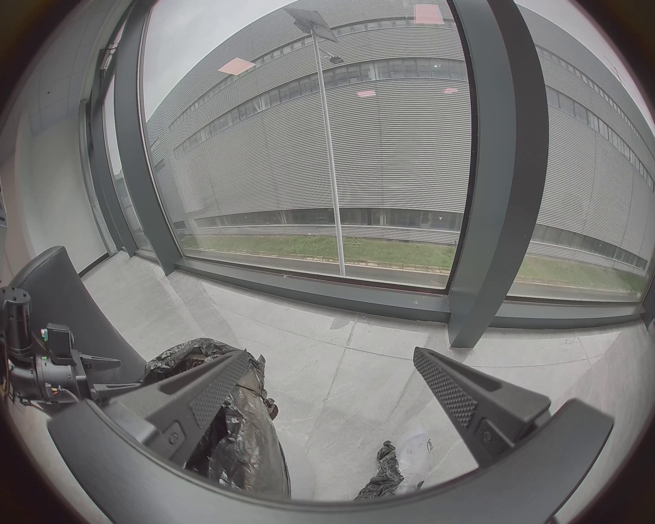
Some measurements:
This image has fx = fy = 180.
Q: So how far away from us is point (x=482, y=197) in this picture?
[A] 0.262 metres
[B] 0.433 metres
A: A
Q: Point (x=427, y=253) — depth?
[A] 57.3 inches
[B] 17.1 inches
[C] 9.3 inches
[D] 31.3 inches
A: B
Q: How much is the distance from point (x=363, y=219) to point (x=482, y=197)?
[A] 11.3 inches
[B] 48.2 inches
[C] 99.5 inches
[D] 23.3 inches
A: A
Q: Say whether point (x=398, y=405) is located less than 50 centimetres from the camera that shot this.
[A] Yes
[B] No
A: A
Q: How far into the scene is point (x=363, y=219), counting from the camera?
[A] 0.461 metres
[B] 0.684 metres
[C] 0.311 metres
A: A
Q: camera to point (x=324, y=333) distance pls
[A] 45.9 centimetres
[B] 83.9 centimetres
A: A
